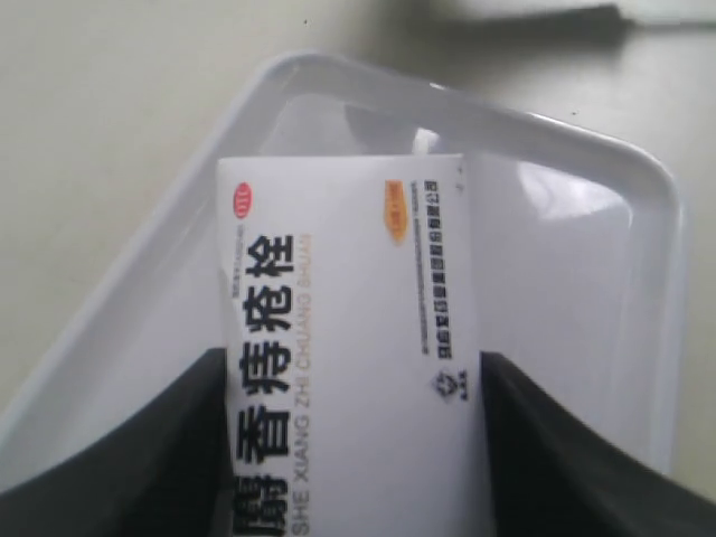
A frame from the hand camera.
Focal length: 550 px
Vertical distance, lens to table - 19 cm.
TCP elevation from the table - 7 cm.
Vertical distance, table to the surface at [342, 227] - 10 cm.
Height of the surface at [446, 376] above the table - 9 cm.
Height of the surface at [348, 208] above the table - 10 cm.
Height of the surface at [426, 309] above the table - 9 cm.
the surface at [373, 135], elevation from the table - 0 cm.
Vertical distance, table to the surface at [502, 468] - 9 cm.
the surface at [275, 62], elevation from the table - 0 cm.
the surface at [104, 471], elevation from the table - 11 cm.
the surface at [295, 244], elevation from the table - 9 cm.
